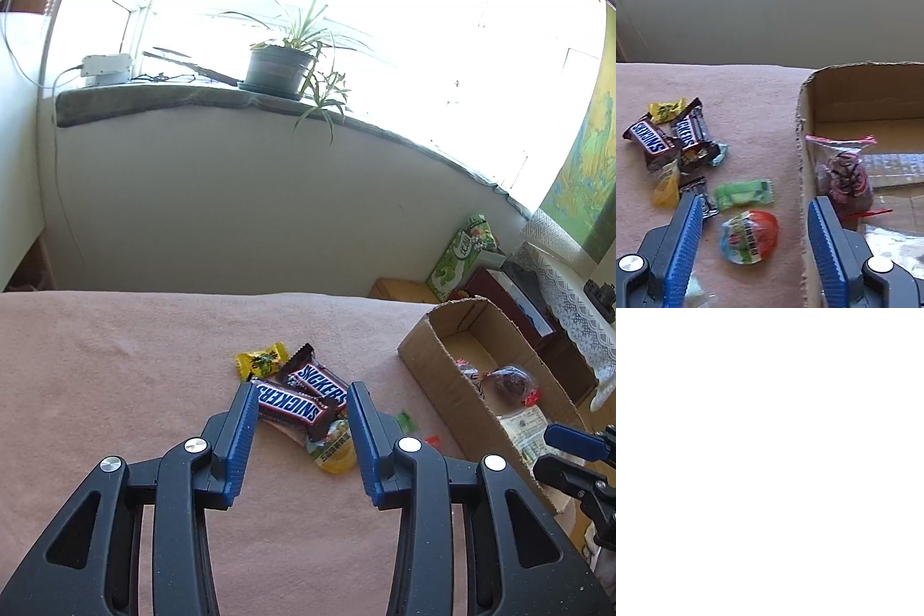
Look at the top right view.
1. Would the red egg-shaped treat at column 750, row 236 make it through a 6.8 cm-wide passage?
yes
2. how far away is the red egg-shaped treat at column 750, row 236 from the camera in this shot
21.7 cm
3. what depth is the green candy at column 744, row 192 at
25.5 cm
